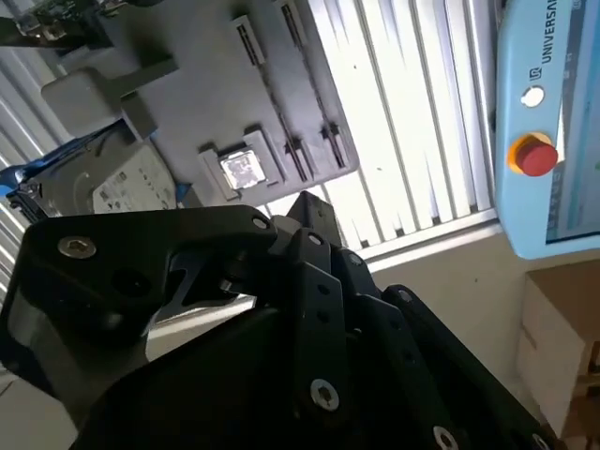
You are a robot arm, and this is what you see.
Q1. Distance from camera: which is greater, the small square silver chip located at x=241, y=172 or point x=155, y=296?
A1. the small square silver chip located at x=241, y=172

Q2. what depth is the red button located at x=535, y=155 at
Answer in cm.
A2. roughly 30cm

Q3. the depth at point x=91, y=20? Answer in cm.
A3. roughly 28cm

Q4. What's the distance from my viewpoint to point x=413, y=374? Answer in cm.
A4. roughly 8cm

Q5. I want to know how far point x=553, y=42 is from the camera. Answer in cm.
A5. roughly 28cm

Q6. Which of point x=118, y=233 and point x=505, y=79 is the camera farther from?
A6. point x=505, y=79

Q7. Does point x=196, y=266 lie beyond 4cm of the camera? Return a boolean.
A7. true

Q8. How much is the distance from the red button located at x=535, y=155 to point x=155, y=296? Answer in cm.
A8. roughly 33cm

